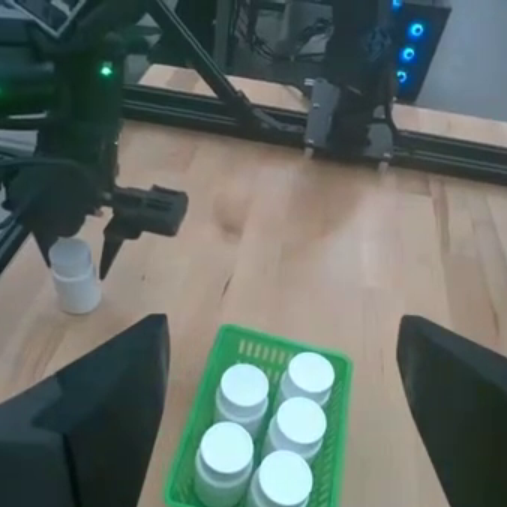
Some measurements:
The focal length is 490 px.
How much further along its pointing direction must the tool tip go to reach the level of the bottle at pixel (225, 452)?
~16.5 cm
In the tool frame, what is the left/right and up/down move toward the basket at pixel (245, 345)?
left 0.4 cm, down 15.5 cm
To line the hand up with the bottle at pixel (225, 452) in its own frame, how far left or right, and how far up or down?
left 1.8 cm, down 17.3 cm
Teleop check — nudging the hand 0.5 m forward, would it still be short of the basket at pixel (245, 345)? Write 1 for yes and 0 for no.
0
